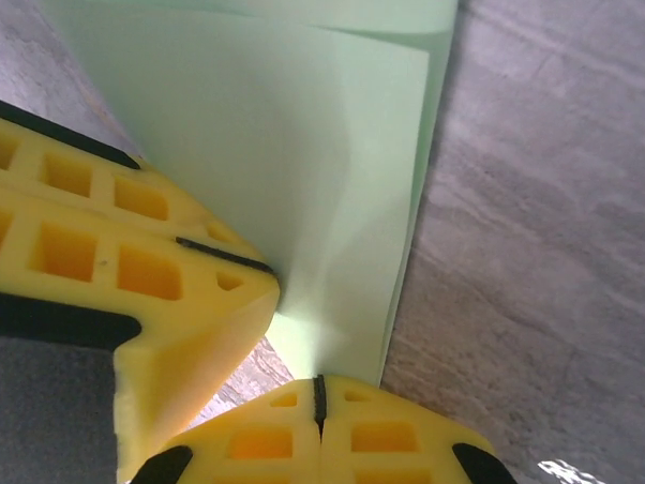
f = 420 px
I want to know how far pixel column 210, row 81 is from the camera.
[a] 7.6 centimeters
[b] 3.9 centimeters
[a]
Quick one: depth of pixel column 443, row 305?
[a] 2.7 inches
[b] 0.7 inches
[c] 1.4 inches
[a]
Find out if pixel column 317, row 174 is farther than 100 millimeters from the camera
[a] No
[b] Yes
[a]
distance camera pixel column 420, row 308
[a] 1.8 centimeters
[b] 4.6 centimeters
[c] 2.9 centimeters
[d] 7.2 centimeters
[d]
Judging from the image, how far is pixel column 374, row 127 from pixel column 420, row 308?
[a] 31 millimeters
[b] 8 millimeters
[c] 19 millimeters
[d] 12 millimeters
[a]
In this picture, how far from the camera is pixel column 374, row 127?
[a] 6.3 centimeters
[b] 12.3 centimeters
[a]
